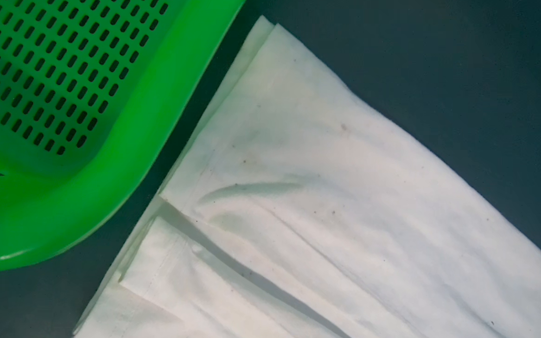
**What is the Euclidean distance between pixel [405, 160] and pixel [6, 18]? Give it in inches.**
11.0 inches

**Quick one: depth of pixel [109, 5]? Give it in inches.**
7.4 inches

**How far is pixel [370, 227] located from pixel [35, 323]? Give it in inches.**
8.8 inches

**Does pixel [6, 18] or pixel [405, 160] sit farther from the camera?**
Pixel [405, 160]

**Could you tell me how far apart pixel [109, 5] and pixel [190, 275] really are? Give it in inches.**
6.6 inches

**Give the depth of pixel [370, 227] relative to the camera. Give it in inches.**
9.2 inches

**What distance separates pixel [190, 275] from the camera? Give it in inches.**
7.5 inches

